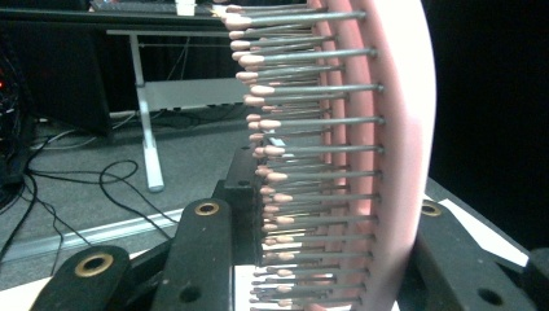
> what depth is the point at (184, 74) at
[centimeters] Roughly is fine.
Close to 161 cm.
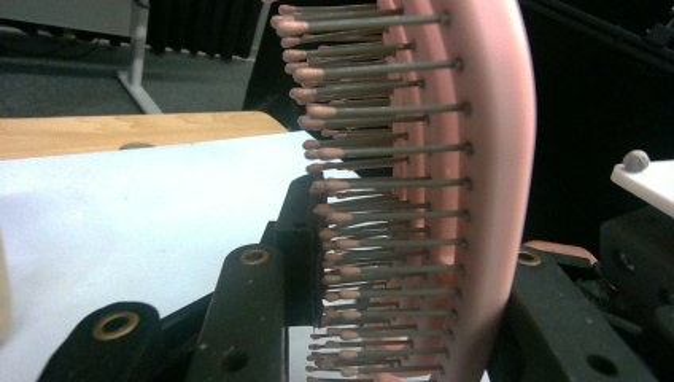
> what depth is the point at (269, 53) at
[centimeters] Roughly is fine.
Close to 135 cm.
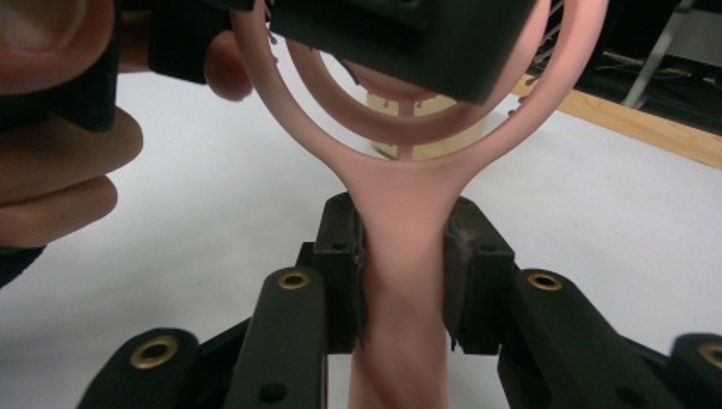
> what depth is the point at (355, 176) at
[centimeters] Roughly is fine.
Close to 7 cm.
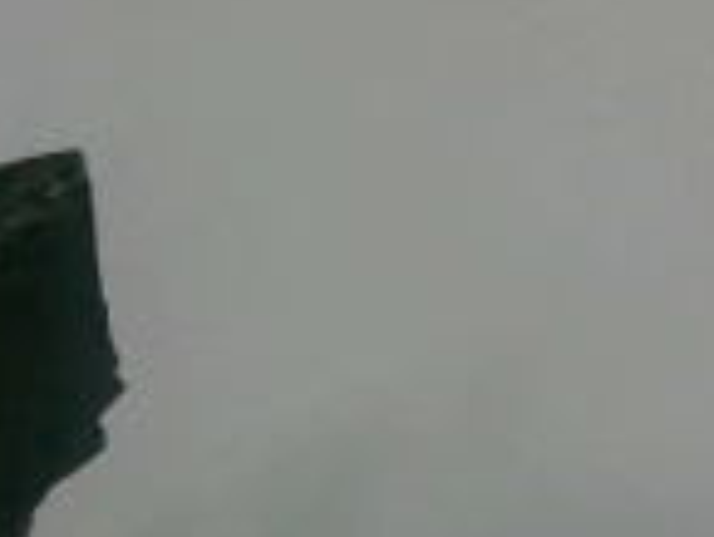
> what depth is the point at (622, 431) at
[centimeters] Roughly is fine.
Close to 18 cm.
